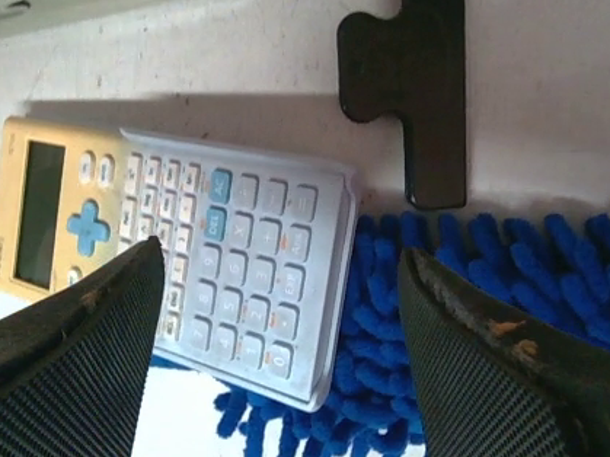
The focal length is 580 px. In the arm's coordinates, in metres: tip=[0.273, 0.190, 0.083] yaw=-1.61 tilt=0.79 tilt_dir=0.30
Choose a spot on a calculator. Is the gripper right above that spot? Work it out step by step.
Calculator: pixel (254, 226)
Where the gripper would land: (318, 229)
Error right in the picture ≈ -0.023 m
Error up in the picture ≈ -0.001 m
Picture right, in the arm's axes = (cos(yaw), sin(yaw)) = (cos(-1.61), sin(-1.61)) = (-0.039, -0.999)
Picture up, in the arm's axes = (-sin(yaw), cos(yaw)) = (0.999, -0.039)
Move = error right × picture right + error up × picture up = -0.023 × (-0.039, -0.999) + (-0.001) × (0.999, -0.039) = (0.000, 0.023) m
New position = tip + move = (0.273, 0.190) + (0.000, 0.023) = (0.273, 0.213) m
Length of the move = √(0.000² + 0.023²) = 0.023 m
Lined up (within 0.02 m)? 0.023 ≥ 0.02, so no
